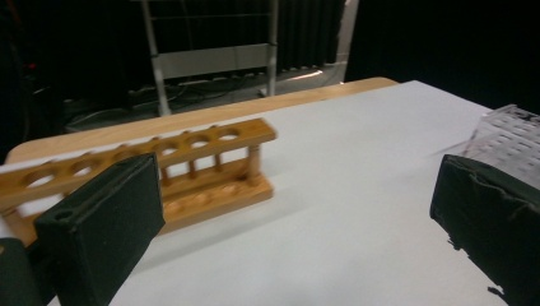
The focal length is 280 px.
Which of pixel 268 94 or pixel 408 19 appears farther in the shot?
pixel 268 94

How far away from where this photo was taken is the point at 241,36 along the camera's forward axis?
212.3 centimetres

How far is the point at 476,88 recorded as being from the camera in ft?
3.243

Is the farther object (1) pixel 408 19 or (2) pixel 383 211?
(1) pixel 408 19

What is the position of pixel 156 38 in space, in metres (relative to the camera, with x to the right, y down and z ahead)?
(-0.727, -0.731, 1.755)

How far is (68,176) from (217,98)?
1867mm

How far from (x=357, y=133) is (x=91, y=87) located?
5.610 feet

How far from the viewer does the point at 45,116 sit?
1288 mm

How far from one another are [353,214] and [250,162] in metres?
0.125

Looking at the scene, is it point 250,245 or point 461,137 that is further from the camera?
point 461,137

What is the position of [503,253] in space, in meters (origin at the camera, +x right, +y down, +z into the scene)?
(0.055, 0.024, 0.065)

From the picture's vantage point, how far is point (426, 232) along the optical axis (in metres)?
0.283

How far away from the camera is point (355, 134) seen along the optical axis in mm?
444

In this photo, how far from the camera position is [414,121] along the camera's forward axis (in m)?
0.488

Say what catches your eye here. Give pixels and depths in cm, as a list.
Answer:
- plastic rack [510,137]: 33.6 cm
- wooden rack [191,172]: 31.2 cm

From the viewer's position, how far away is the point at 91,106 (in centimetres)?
183.3

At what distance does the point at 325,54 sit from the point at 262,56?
97.9 centimetres

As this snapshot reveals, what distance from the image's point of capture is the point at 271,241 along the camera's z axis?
268 millimetres
